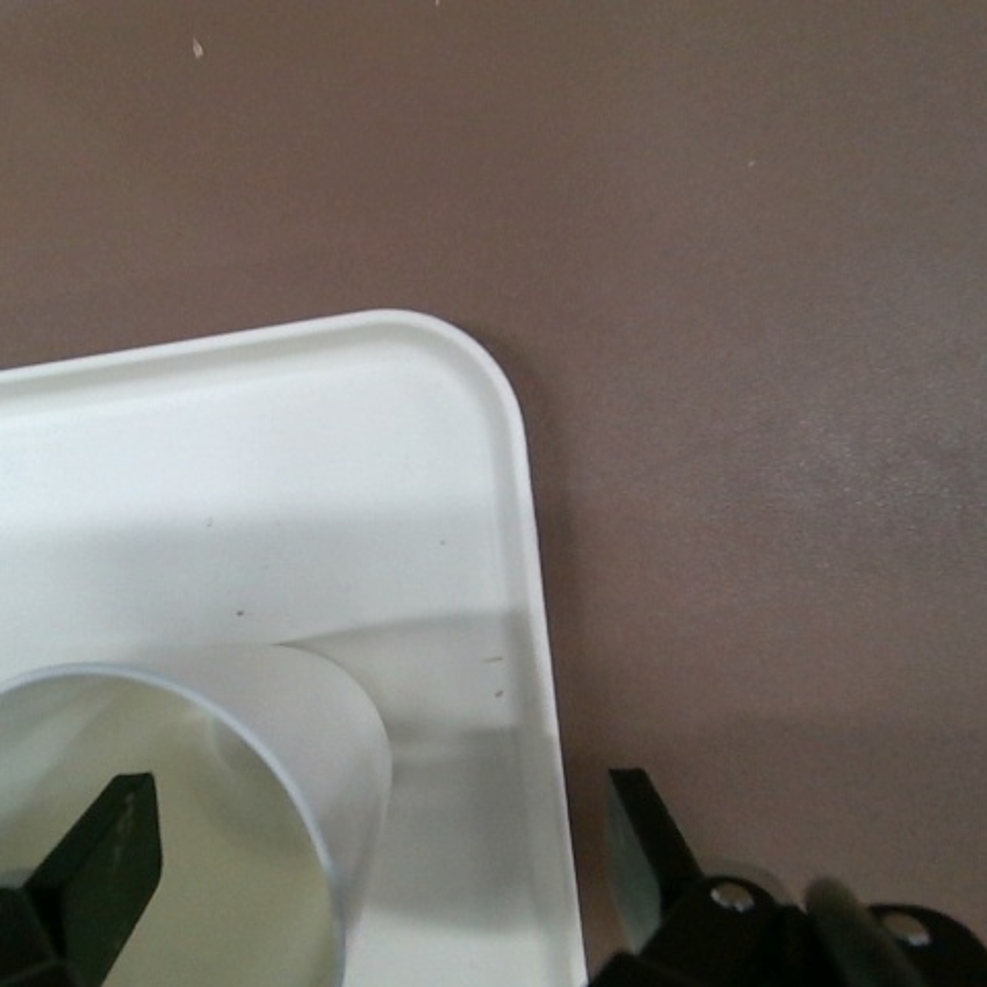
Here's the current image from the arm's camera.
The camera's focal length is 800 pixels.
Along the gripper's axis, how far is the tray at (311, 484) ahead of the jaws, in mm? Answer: Approximately 44 mm
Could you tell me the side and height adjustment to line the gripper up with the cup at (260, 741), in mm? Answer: Left 18 mm, up 24 mm
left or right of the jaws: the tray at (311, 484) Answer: Left
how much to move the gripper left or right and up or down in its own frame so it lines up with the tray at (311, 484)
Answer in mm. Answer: Left 19 mm, up 58 mm
